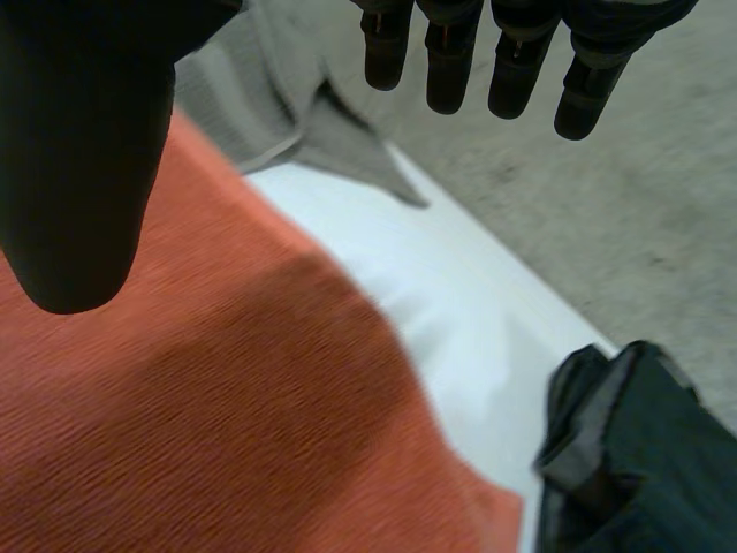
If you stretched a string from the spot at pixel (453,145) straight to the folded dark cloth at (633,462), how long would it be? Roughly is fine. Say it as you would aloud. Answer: four hundred fifty-five millimetres
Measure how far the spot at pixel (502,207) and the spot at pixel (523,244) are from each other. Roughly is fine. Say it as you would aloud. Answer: fifty-six millimetres
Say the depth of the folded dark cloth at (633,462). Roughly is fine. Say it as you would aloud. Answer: two hundred fifty-four millimetres
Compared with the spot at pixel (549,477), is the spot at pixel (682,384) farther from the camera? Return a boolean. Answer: true
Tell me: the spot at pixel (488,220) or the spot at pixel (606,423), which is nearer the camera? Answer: the spot at pixel (606,423)
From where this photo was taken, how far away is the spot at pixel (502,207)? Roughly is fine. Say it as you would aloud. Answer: five hundred ninety-eight millimetres
